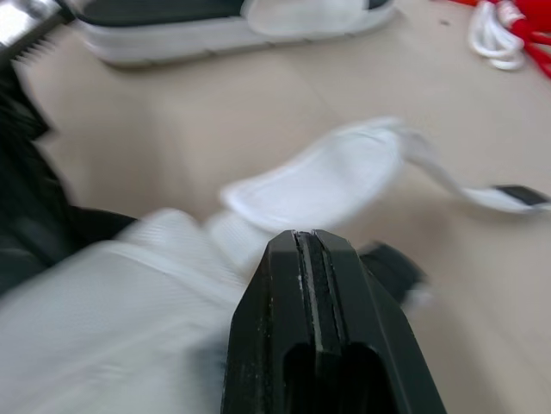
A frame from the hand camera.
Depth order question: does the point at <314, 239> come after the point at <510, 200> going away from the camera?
no
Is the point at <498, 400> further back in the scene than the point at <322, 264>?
yes
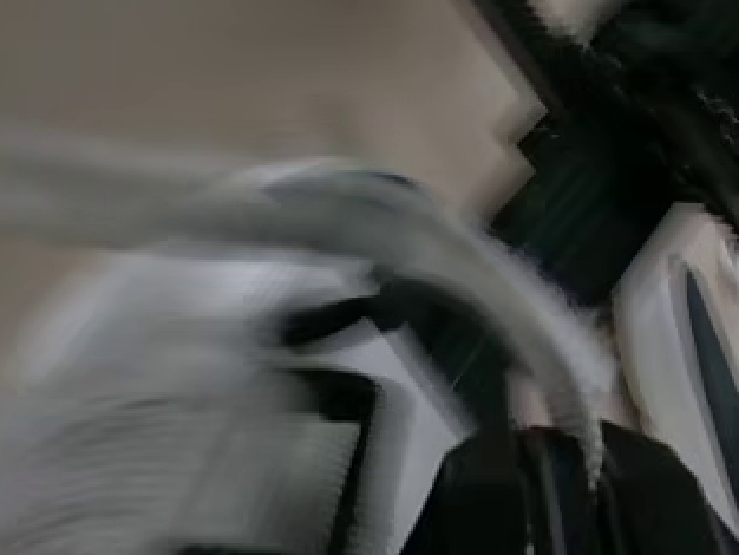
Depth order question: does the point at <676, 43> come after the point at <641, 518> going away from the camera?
yes
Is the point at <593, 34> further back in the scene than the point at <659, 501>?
yes
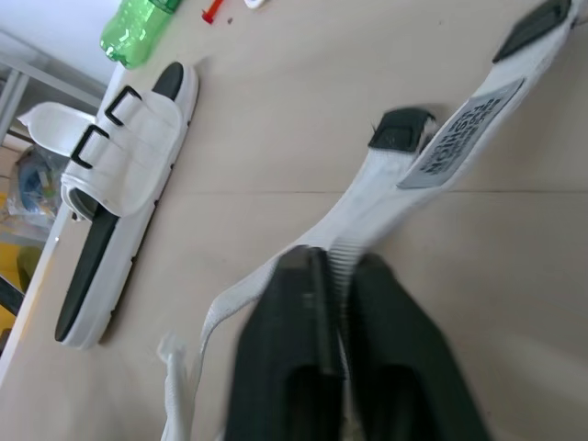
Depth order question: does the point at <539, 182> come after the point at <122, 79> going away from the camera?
no
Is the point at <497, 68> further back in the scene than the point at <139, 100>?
no
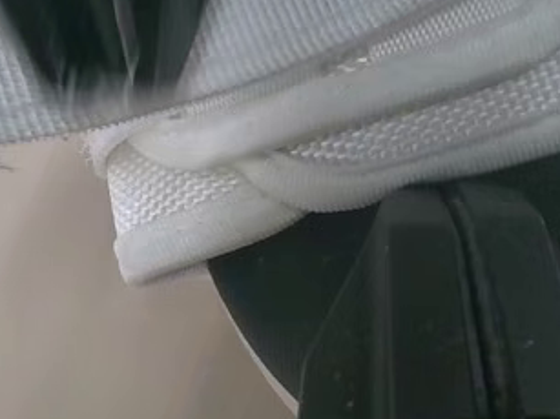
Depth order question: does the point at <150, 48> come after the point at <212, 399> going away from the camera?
no
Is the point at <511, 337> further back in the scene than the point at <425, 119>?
no
